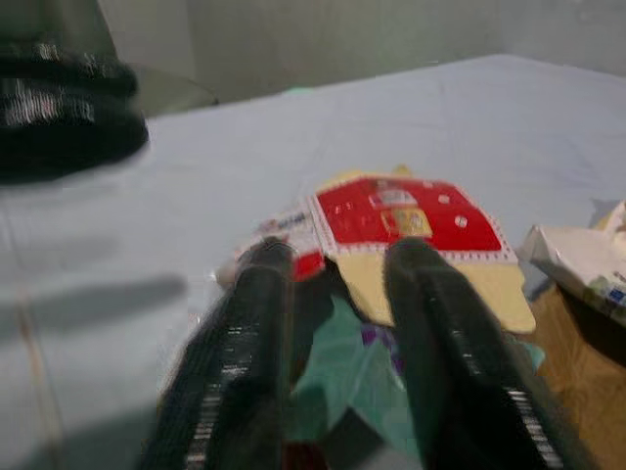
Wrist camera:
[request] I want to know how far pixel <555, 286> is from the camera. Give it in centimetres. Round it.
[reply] 18 cm
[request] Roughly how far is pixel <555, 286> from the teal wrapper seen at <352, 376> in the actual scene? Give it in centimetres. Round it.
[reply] 11 cm
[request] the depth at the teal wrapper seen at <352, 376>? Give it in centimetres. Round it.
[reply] 12 cm
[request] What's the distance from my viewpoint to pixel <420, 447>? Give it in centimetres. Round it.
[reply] 7 cm
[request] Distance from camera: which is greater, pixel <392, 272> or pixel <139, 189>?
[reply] Pixel <139, 189>
